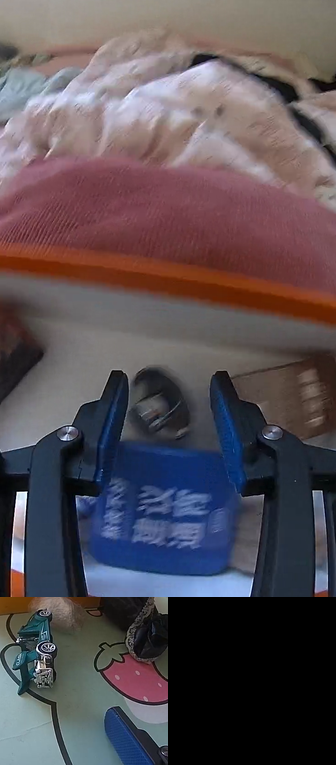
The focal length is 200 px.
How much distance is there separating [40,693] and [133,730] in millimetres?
65

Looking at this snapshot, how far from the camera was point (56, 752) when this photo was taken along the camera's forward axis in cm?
10.3

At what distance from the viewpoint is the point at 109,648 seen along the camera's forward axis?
0.566 ft

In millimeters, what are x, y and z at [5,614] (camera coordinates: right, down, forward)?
(-75, -65, 174)

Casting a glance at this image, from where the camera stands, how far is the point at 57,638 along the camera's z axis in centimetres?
16.5

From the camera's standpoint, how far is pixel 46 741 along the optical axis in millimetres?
106

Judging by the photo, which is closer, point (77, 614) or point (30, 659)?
point (30, 659)

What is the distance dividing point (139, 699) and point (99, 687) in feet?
0.10

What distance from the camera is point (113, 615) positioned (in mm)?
178

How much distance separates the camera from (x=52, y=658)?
0.12m

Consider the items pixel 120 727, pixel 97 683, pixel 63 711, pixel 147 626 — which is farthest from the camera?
pixel 147 626

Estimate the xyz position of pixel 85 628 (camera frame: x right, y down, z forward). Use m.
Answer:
(0.002, -0.050, 0.185)

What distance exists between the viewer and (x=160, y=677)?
0.530 ft

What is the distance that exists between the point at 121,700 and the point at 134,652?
1.86 inches

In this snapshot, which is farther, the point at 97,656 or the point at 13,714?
the point at 97,656

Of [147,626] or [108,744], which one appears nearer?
[108,744]

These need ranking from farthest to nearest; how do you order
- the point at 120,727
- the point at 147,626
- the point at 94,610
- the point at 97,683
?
the point at 94,610 > the point at 147,626 > the point at 97,683 > the point at 120,727

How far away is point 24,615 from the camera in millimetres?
180

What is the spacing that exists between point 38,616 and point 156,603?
216 millimetres

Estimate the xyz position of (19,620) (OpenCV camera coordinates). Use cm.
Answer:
(-6.0, -5.7, 17.2)

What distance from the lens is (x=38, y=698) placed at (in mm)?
123

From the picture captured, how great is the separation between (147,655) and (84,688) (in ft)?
0.21

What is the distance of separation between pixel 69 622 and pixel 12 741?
105 mm
